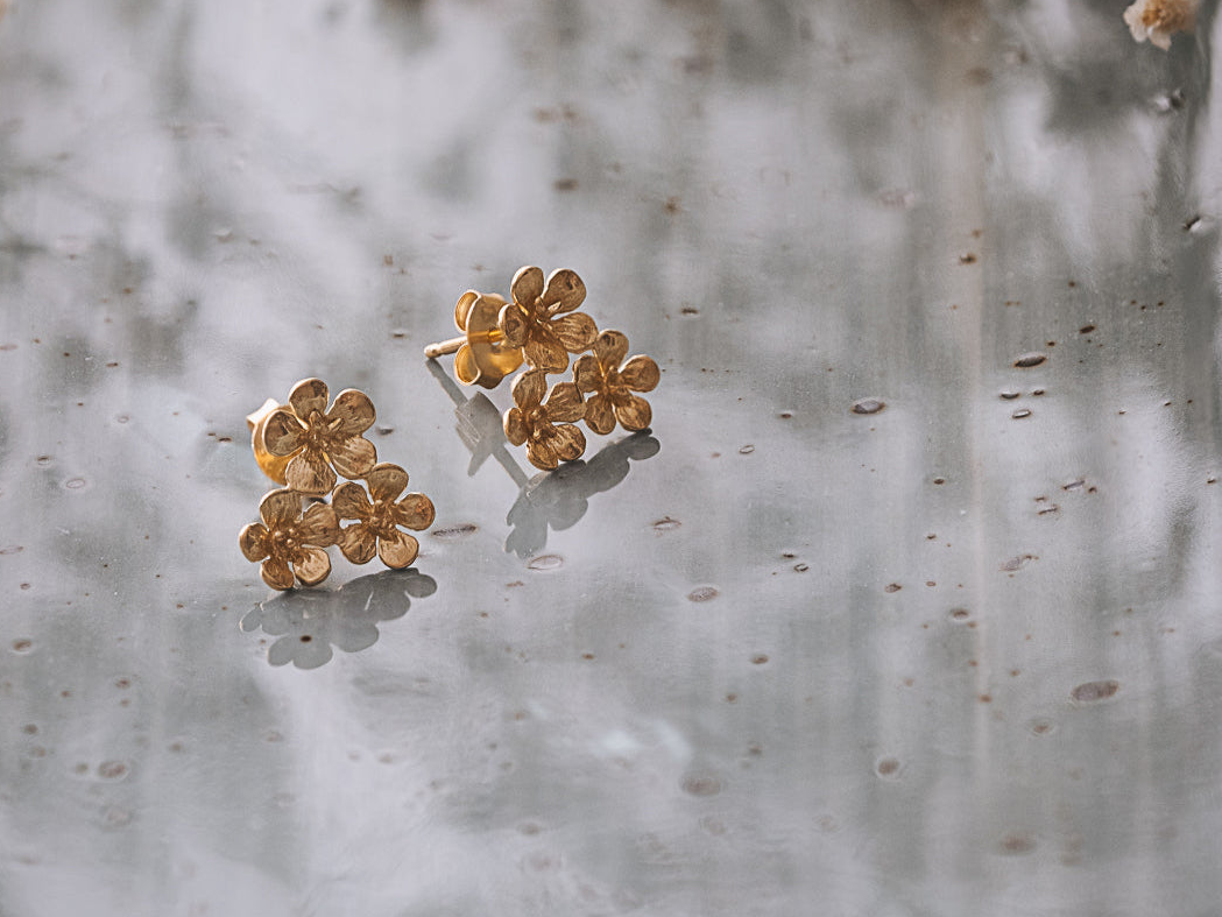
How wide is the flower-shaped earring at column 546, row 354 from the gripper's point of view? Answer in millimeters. ~9 millimeters
